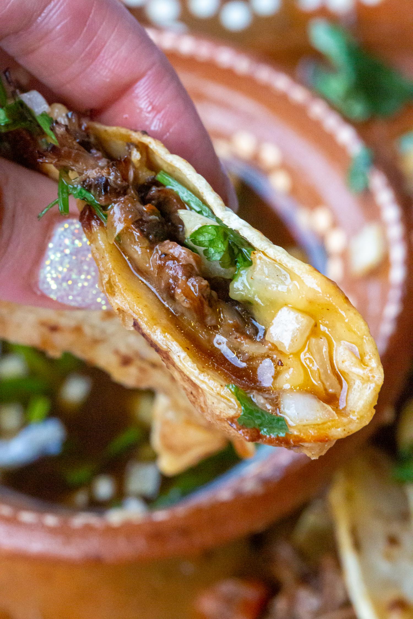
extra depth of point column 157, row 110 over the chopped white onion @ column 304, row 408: 37mm
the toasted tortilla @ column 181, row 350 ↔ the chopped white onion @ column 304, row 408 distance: 23mm
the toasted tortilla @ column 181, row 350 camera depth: 135mm
